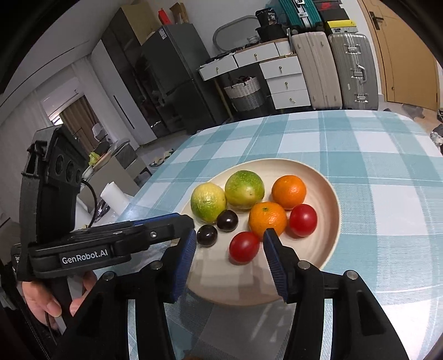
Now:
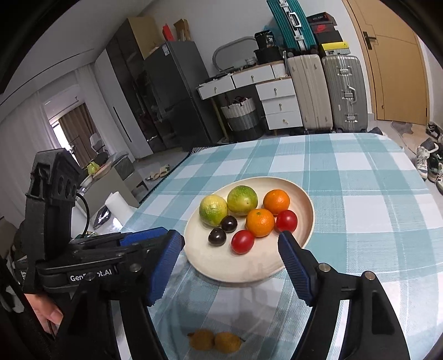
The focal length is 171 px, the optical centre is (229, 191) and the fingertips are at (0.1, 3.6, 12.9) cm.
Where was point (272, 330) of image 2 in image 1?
out of view
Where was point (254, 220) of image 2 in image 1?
[259, 219]
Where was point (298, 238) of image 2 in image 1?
[318, 242]
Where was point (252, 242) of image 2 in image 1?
[256, 248]
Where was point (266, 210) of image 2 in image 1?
[276, 204]
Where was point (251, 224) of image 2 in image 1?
[255, 224]
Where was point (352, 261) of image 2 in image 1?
[384, 275]
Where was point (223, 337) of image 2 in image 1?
out of view
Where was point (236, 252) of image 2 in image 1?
[234, 261]
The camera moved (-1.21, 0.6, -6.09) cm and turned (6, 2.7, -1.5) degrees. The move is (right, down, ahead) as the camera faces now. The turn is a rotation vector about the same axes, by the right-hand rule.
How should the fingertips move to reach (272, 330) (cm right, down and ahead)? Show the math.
In image 1: out of view, so can't triangulate
Estimated depth ~ 12.7 cm
Right of the camera ~ 4.4 cm
Down from the camera ~ 14.2 cm
From the fingertips = (right, down, depth) - fingertips = (4.4, 14.2, 12.7) - (0.1, 3.6, 12.9) = (4.3, 10.6, -0.2) cm
Between the fingers? no
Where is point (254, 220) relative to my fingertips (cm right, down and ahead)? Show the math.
In image 1: (259, 219)
Lens distortion: small
Without the rotation = (259, 219) rotated by (-6, -2.7, 1.5) degrees = (250, 238)
Shift in y = 238 - 220 = 18 px
Pixels from centre = 238 - 191 = 47 px
Depth = (focal length * move down - pixels from centre * move ahead) / shift = (171 * 0.6 - 47 * (-6.09)) / 18 = (102.6 - (-286.23)) / 18 = 388.83 / 18 = 21.6 cm
Right of the camera = (x - centre x) * depth / focal length = (254 - 229) * 21.6 / 171 = 3.2 cm
Down from the camera = (y - centre y) * depth / focal length = (220 - 191) * 21.6 / 171 = 3.7 cm
From the fingertips = (right, down, depth) - fingertips = (3.2, 3.7, 21.6) - (0.1, 3.6, 12.9) = (3.1, 0.1, 8.7) cm
Between the fingers? no
